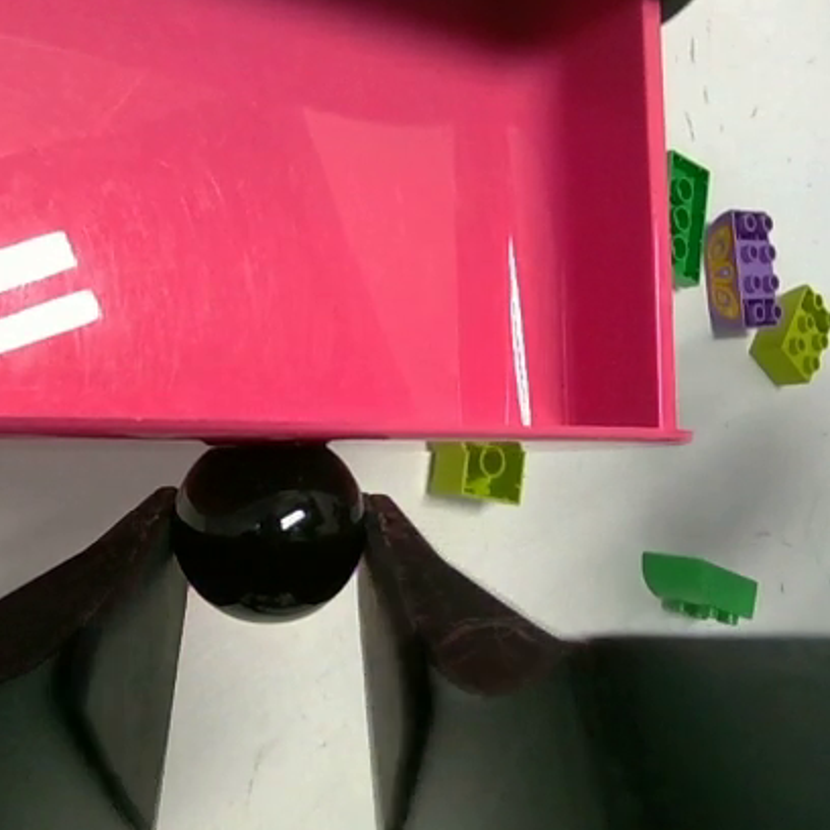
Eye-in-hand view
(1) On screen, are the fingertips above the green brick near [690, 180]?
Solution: no
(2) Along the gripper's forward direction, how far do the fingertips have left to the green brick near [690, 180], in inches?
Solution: approx. 10.9 in
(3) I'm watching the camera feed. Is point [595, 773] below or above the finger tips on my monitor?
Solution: below
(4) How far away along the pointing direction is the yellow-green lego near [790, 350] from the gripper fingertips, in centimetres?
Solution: approx. 22.7 cm
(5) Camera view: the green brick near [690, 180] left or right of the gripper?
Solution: right
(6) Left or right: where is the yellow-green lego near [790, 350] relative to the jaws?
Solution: right
